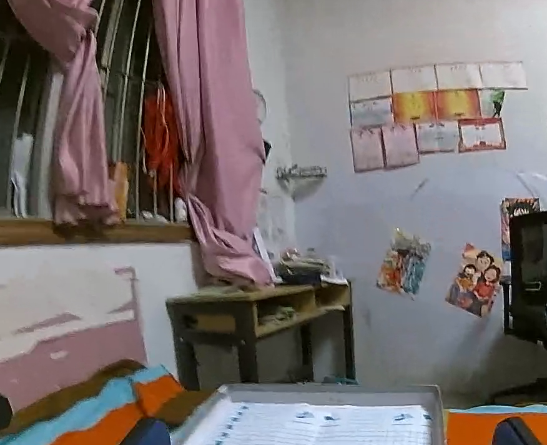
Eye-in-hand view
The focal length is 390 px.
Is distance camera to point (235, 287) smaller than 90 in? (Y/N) Y
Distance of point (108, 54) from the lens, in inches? about 54.2 in
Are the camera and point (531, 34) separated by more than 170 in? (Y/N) N
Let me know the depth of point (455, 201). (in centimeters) about 209.4 cm
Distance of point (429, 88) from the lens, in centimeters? about 222.2 cm
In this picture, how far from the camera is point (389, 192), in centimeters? about 229.9 cm
